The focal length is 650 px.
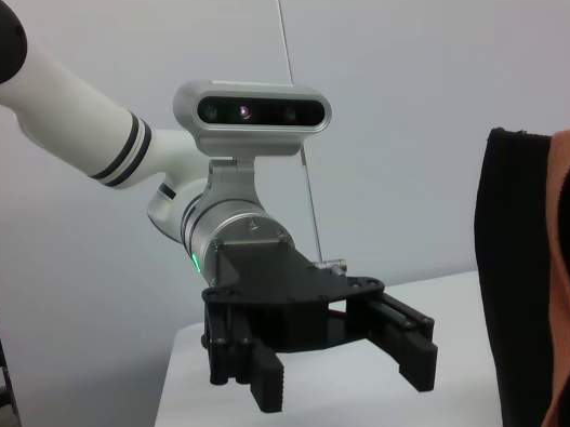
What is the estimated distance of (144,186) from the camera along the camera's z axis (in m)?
0.82

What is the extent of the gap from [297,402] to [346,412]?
49 mm

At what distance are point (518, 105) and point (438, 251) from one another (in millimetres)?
205

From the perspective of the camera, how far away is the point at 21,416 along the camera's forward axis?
0.86m

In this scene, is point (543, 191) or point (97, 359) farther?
point (97, 359)

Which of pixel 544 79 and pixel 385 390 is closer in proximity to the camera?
pixel 385 390

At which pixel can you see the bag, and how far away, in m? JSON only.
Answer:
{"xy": [513, 304], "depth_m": 0.289}

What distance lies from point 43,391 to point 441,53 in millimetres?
659

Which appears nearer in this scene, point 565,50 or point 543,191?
point 543,191

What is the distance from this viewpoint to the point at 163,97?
2.564 ft

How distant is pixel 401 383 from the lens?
56.5 centimetres

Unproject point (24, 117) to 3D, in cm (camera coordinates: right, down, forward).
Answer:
(-18.2, -6.7, 46.6)

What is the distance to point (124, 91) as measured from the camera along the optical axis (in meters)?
0.78

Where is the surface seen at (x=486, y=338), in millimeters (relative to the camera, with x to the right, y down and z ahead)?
(195, 122, 635)

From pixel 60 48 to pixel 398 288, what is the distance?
0.50 meters

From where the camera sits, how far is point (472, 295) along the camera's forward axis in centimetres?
77.0

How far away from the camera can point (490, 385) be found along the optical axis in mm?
536

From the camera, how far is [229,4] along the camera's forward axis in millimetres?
765
